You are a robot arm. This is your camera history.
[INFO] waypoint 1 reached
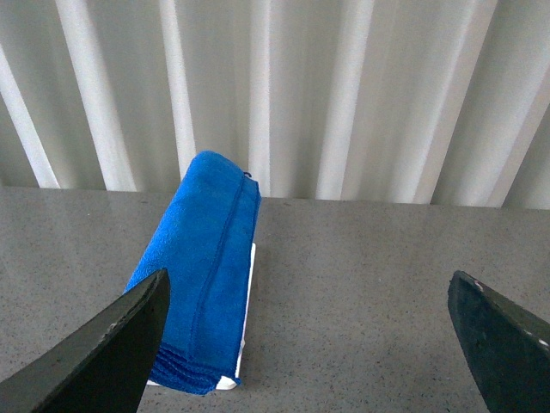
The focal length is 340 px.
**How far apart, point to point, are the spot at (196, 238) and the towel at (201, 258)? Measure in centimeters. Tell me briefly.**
My estimate is 2.4 cm.

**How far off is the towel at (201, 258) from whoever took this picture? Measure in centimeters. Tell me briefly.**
Looks like 32.6 cm.

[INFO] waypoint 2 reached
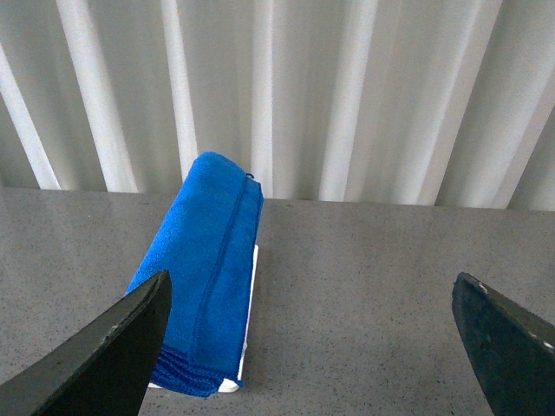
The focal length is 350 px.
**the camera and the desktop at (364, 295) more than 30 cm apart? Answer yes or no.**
Yes.

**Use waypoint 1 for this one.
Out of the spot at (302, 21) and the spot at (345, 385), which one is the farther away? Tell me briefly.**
The more distant is the spot at (302, 21).

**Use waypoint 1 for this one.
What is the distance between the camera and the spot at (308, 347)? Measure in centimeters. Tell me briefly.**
It's roughly 41.1 cm from the lens.

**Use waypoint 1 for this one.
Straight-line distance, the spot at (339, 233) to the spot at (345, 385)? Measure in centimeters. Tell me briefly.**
approx 28.9 cm

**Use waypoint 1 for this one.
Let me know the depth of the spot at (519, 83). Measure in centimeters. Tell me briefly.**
Around 58.0 cm.

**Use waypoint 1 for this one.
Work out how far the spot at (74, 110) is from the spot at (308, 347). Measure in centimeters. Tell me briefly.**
Best guess: 60.9 cm.

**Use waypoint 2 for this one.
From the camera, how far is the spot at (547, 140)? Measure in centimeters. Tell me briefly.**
About 65.6 cm.

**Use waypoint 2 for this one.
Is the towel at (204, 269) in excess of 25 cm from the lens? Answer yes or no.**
Yes.

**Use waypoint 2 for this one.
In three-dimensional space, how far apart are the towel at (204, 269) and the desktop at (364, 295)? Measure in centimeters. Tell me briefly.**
Around 26.7 cm, point to point.

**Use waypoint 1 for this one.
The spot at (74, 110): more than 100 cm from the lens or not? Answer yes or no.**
No.

